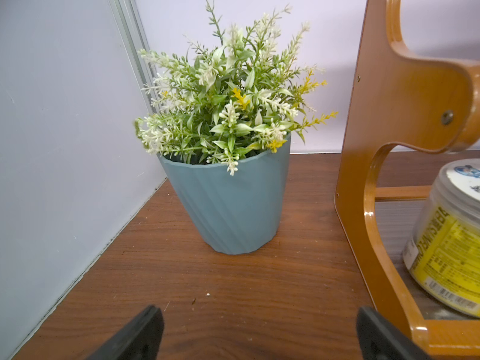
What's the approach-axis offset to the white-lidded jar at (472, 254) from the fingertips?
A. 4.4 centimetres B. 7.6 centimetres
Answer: A
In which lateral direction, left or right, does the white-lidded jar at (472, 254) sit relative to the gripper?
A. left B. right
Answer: B
